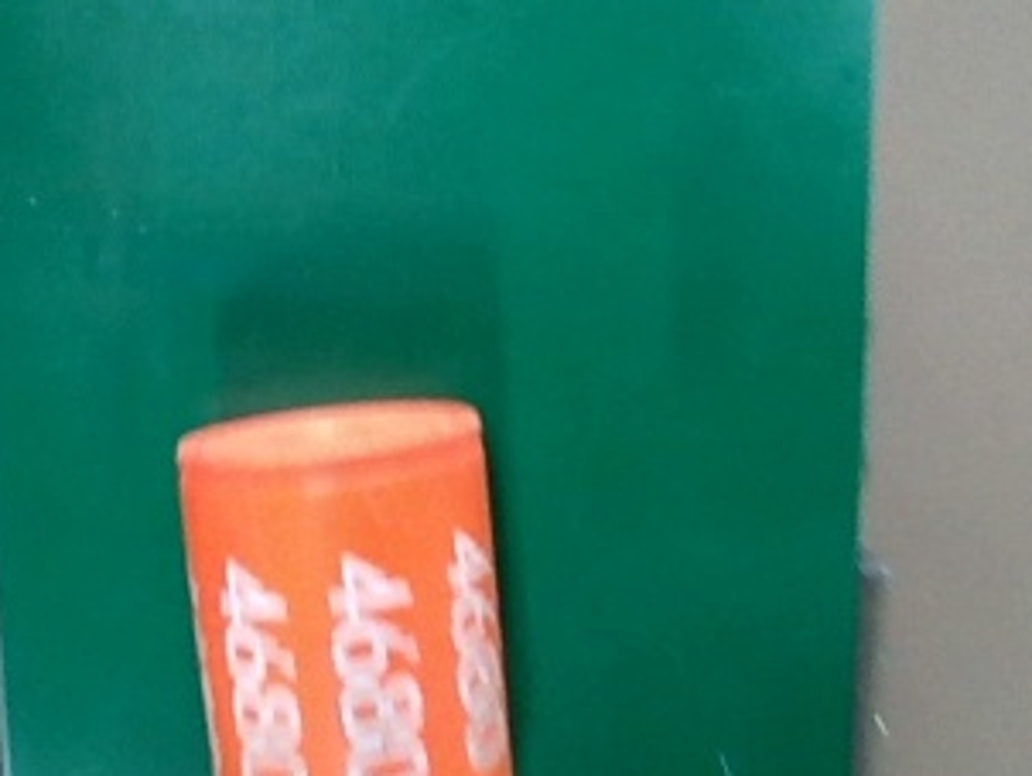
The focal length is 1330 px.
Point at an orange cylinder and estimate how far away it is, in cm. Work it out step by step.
Position in the image: (340, 528)
Endpoints: (210, 716), (503, 688)
Span in the image = sqrt((503 - 210)^2 + (716 - 688)^2) = 294 px
Physical span ≈ 4.6 cm
Depth = focal length * physical span / span in the image = 1330 * 4.6 / 294 = 20.8 cm
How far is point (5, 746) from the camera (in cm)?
22.9
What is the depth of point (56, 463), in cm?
22.1
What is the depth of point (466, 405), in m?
0.222
